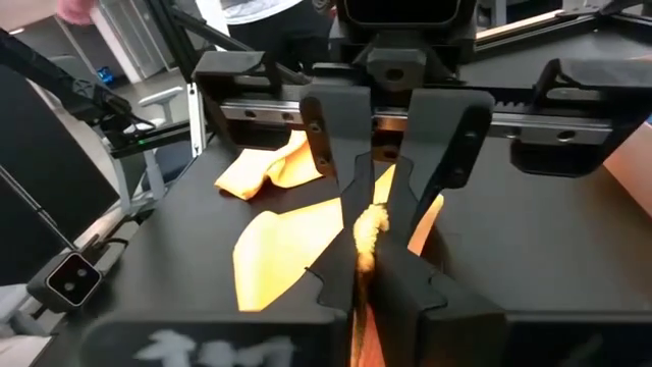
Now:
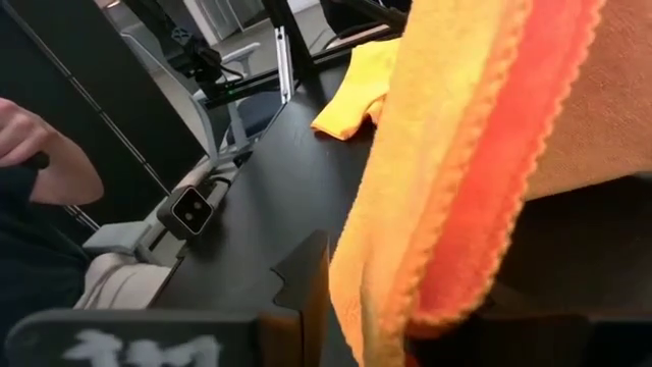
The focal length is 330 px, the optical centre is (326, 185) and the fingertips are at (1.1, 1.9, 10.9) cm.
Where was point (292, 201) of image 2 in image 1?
[191, 262]
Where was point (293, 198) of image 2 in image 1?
[192, 259]
